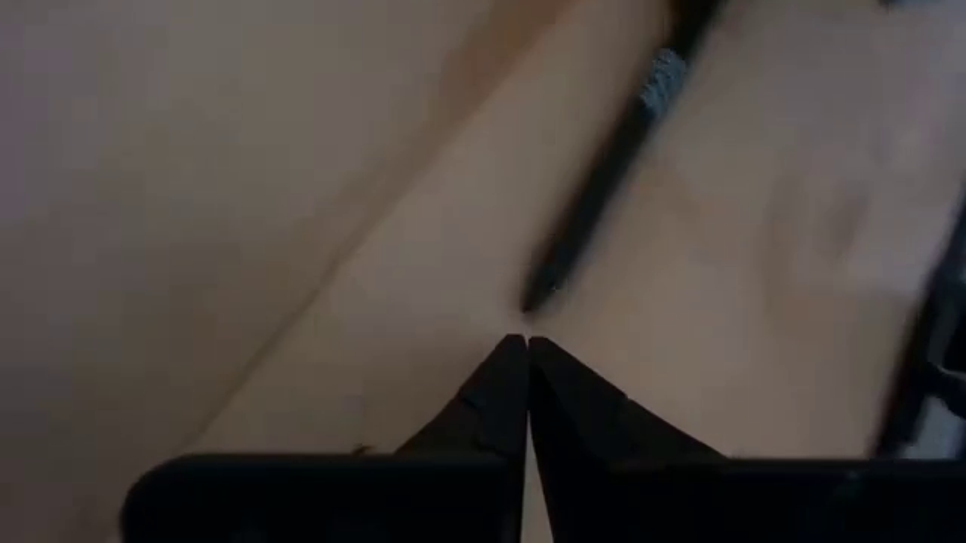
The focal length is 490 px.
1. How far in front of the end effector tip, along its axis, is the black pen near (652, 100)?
about 0.051 m
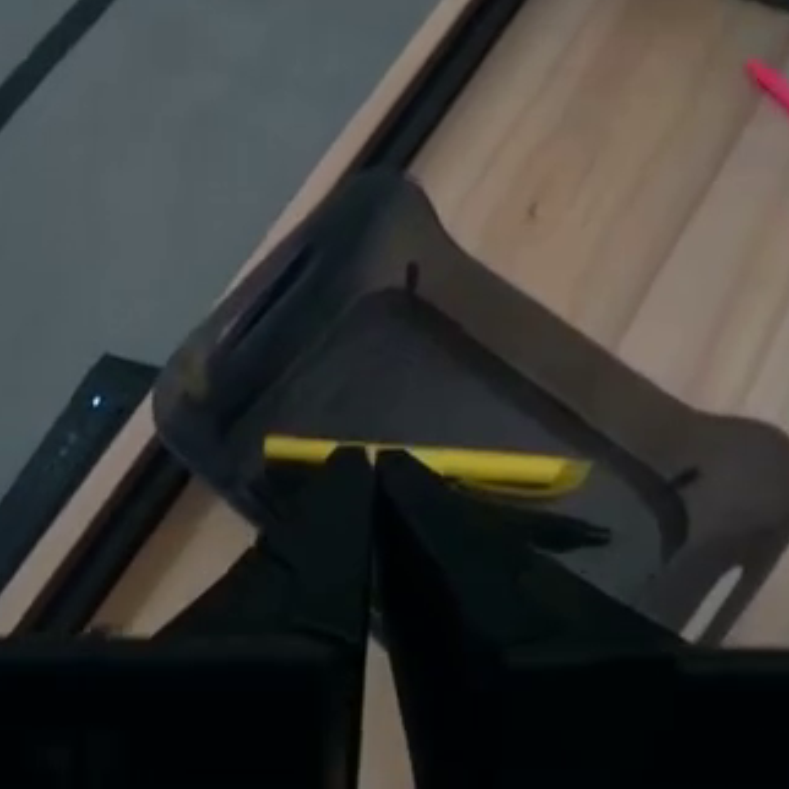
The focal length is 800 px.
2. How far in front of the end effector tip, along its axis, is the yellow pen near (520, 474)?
about 0.193 m
